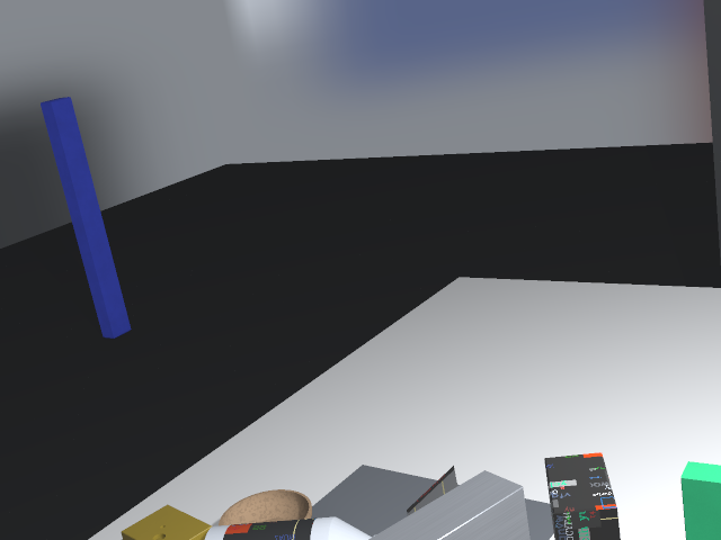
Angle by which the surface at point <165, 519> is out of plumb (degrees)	90
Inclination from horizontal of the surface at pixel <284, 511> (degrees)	35
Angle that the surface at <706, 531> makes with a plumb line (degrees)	0
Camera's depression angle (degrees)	17
